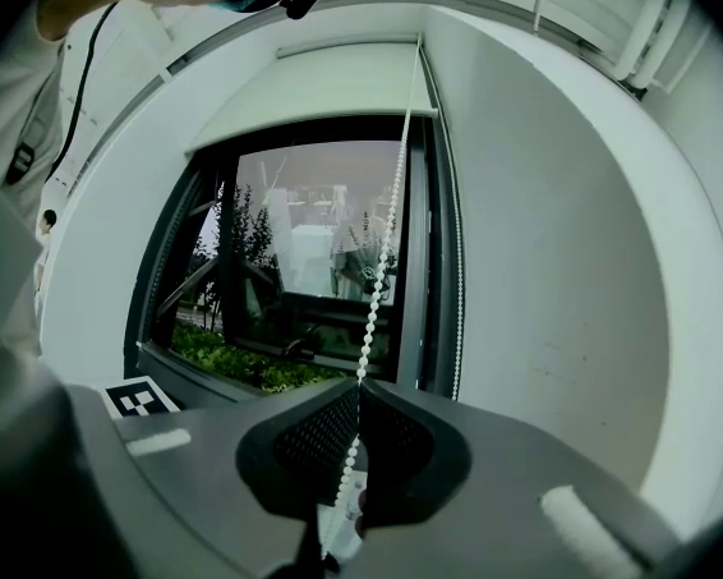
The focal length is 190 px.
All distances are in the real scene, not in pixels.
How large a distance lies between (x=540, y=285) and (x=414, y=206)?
0.906ft

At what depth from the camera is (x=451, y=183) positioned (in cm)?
29.9

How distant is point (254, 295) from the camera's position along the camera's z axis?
660mm

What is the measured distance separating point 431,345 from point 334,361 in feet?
1.43

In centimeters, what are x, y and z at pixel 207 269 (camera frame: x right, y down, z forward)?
(-54.8, -7.2, 58.4)

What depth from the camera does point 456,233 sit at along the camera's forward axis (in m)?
0.27

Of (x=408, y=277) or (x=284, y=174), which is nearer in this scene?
(x=408, y=277)

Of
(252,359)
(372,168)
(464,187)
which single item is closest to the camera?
(464,187)

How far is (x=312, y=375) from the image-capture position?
69.6 cm

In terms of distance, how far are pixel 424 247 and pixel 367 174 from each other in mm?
367

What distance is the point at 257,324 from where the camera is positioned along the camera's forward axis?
68.2cm

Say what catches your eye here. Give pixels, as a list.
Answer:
- glass [299, 286]

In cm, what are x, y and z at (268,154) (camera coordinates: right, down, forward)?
(-32.1, -46.6, 55.0)

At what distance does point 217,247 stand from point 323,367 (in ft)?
1.89

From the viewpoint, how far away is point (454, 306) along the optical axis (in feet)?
0.82

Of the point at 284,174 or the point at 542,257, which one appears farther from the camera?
the point at 284,174

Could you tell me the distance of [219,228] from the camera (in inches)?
23.26

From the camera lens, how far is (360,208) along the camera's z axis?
0.56m
